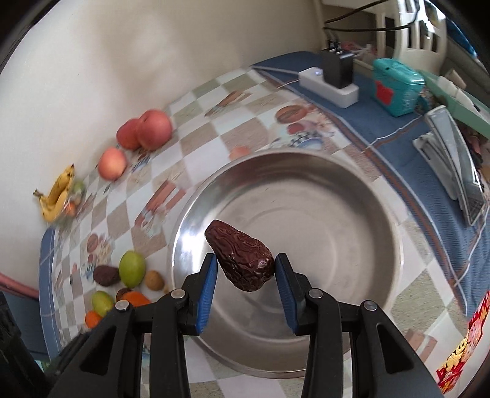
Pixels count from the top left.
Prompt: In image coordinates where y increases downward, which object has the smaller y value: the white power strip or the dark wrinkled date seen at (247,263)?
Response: The white power strip.

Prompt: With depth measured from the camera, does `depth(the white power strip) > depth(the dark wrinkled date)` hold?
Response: Yes.

